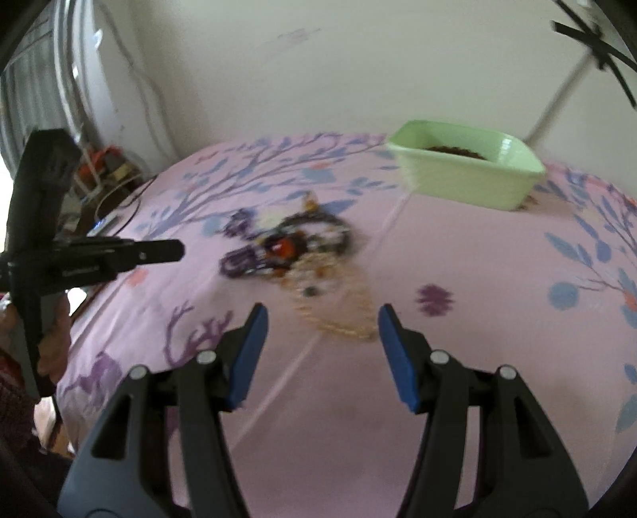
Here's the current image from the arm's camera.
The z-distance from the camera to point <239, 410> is 12 cm.
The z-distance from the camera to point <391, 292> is 16 cm.
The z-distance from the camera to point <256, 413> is 11 cm.
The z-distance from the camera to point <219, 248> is 23 cm.
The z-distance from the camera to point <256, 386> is 13 cm.
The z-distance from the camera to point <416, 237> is 19 cm.
